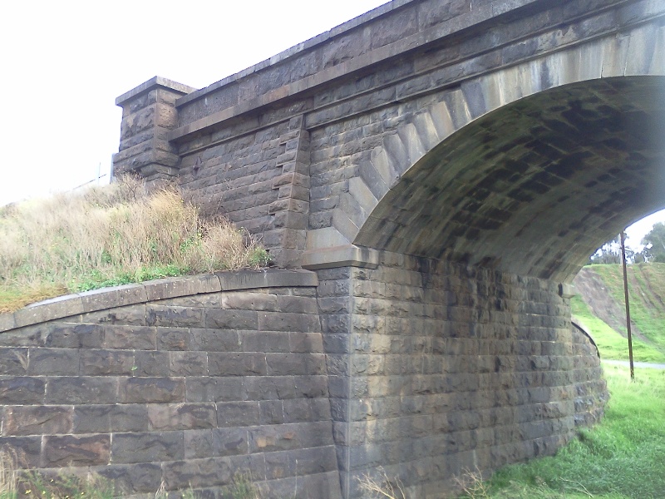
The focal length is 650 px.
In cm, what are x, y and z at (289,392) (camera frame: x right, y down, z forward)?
(-53, 176, 801)

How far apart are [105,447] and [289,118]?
17.2 ft

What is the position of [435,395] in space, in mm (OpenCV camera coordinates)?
(1476, 2080, 9242)

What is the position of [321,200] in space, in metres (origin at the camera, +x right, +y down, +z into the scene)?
(-0.16, -0.69, 9.02)

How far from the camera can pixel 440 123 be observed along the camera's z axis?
7.71 meters

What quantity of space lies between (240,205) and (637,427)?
9576mm

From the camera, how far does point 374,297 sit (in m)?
8.62

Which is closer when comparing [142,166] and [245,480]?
[245,480]

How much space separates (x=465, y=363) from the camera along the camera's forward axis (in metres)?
9.91

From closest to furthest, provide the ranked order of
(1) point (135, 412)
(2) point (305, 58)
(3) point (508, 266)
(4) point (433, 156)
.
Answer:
(1) point (135, 412) < (4) point (433, 156) < (2) point (305, 58) < (3) point (508, 266)

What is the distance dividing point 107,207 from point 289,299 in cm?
484

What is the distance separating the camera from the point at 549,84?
6.80m

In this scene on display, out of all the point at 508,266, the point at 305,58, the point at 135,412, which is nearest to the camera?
the point at 135,412

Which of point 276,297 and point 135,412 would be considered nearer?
point 135,412

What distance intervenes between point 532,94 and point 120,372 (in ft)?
17.1

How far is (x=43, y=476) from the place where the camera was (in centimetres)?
580

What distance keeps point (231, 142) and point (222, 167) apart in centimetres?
43

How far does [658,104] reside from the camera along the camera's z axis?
710cm

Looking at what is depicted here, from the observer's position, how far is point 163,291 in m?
7.23

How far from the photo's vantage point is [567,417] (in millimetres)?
12102

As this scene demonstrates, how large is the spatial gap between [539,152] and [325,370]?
4.04 metres

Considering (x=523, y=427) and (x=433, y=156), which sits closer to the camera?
(x=433, y=156)

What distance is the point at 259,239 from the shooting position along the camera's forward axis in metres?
9.35
